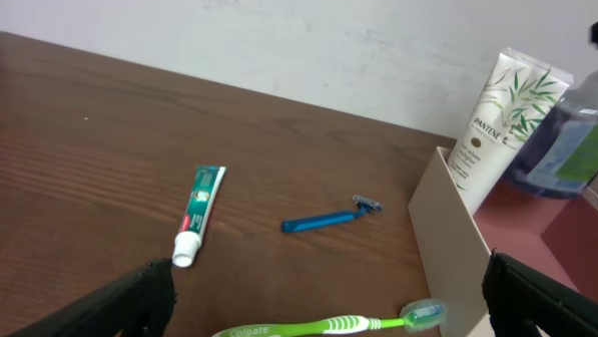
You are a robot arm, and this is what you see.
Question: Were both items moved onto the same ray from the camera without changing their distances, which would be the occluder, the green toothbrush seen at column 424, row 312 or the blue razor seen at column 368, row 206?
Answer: the green toothbrush

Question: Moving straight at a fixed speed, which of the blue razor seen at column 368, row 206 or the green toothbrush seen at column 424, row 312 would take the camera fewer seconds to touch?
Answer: the green toothbrush

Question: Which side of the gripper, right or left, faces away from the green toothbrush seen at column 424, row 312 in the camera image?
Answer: left

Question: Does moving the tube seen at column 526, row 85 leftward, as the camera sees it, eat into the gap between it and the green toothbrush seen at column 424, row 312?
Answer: yes

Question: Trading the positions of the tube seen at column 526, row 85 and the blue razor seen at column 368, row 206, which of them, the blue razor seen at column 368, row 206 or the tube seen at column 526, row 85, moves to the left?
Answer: the tube

